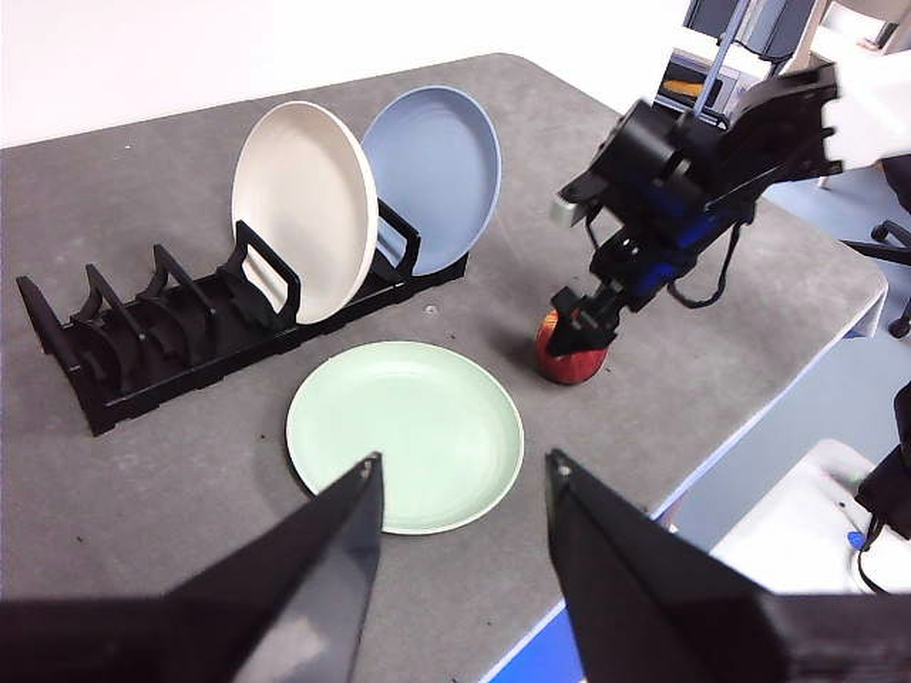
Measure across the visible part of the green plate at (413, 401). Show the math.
Physical size ≈ 19.9 cm
Edges: (305, 380), (508, 488)
Apparent size = √((508 - 305)² + (488 - 380)²) = 230 px
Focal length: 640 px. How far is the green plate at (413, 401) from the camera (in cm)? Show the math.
Depth = focal length · physical size / apparent size = 640 · 19.9 / 230 = 55.4 cm
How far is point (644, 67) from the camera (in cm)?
159.6
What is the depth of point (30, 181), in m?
0.722
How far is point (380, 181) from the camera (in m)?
0.719
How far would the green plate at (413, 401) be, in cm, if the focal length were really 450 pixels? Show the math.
Depth = focal length · physical size / apparent size = 450 · 19.9 / 230 = 38.9 cm
